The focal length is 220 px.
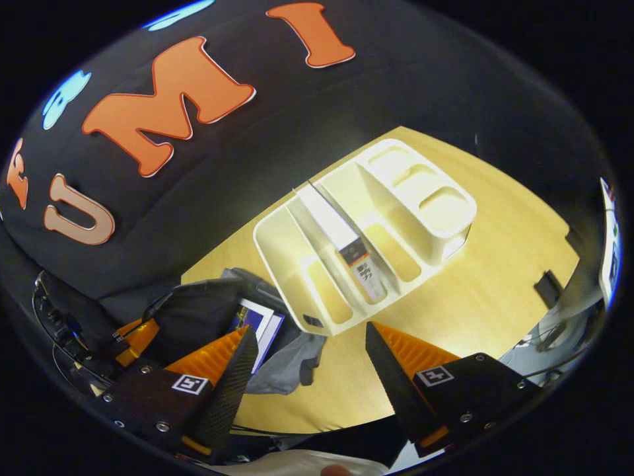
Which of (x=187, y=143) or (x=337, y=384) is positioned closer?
(x=337, y=384)

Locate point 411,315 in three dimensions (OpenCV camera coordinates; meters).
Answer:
(0.184, 0.167, 0.357)

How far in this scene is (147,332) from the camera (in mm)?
218

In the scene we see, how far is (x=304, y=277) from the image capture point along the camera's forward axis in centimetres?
49.6

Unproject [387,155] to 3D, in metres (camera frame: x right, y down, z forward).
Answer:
(0.138, -0.180, 0.365)

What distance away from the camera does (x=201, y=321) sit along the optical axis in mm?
336

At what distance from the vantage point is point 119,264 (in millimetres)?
544

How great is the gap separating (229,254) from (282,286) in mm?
422

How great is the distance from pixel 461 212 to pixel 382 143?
20.8 cm

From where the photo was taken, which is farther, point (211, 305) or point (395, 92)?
point (395, 92)

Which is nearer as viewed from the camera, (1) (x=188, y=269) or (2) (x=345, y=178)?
(2) (x=345, y=178)

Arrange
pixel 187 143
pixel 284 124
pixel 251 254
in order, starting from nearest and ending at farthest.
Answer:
pixel 187 143 < pixel 284 124 < pixel 251 254

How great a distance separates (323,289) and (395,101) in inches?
29.40

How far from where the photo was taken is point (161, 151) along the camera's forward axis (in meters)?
0.390

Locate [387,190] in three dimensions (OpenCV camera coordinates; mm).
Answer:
(122, -92, 343)

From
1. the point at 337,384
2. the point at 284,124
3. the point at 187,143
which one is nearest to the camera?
the point at 337,384

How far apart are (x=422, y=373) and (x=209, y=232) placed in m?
0.770

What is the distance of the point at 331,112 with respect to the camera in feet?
1.787

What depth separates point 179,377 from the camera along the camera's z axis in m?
0.058

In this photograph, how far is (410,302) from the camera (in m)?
0.372

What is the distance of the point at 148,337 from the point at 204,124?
1.752 ft

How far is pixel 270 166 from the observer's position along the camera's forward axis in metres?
0.619

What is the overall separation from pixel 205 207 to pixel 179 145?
0.253 m
